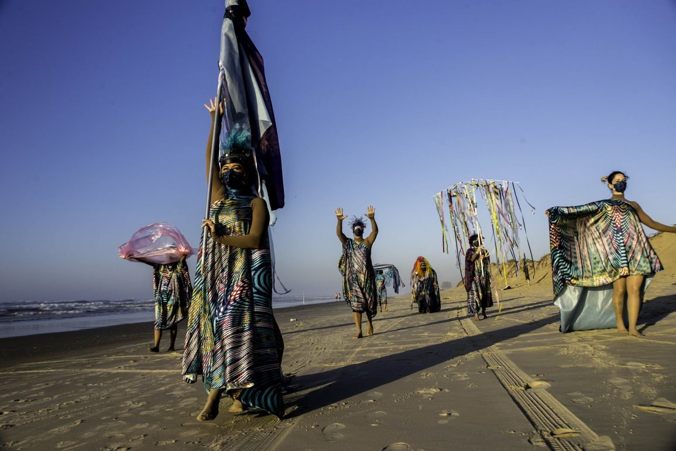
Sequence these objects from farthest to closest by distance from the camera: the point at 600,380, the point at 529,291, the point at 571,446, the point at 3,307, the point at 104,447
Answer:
the point at 3,307 → the point at 529,291 → the point at 600,380 → the point at 104,447 → the point at 571,446

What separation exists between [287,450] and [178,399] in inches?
74.0

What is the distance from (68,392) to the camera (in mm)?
4781

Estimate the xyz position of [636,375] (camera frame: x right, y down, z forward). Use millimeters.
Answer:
(2440, 1230, 3637)

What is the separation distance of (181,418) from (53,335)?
11910 millimetres

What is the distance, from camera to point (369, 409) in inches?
129

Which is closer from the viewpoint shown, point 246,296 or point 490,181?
point 246,296

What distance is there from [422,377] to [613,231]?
382 cm

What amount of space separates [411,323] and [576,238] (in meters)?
5.26

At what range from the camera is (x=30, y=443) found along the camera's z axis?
2.97 m

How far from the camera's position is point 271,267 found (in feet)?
11.6

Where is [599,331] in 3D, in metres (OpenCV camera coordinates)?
(3.76, 1.53, 6.40)

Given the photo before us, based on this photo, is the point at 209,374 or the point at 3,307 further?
the point at 3,307

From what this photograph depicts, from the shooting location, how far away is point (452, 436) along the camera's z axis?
8.39 ft

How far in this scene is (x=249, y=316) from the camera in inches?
129

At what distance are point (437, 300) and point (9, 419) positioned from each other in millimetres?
13100

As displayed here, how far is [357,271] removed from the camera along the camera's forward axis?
861cm

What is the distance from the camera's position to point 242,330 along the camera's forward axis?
3.24 meters

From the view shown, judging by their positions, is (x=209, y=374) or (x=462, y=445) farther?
(x=209, y=374)

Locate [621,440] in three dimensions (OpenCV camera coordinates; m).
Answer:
(1.47, 1.11, 2.31)

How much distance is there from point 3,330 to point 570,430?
1865 cm

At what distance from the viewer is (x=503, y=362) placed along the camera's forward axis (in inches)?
183

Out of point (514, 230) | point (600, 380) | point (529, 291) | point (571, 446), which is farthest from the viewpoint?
point (529, 291)
